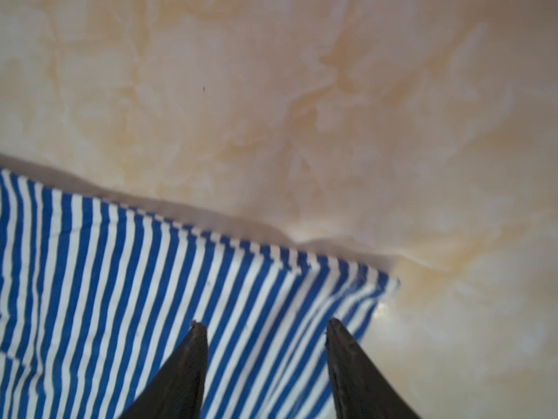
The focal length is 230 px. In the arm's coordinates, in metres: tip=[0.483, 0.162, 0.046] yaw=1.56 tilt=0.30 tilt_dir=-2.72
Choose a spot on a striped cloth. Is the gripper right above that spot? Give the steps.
Striped cloth: at (78, 284)
Going straight down, the gripper lands at: (270, 292)
Error right in the image ≈ -0.108 m
Error up in the image ≈ -0.002 m
Image right, in the arm's axes = (cos(yaw), sin(yaw)) = (cos(1.56), sin(1.56)) = (0.011, 1.000)
Image up, in the arm's axes = (-sin(yaw), cos(yaw)) = (-1.000, 0.011)
Move = error right * image right + error up * image up = -0.108 * (0.011, 1.000) + (-0.002) * (-1.000, 0.011) = (0.001, -0.108) m
New position = tip + move = (0.483, 0.162) + (0.001, -0.108) = (0.484, 0.054) m
Length of the move = sqrt(0.001^2 + (-0.108)^2) = 0.108 m
Lined up (within 0.02 m)? 0.108 >= 0.02, so no
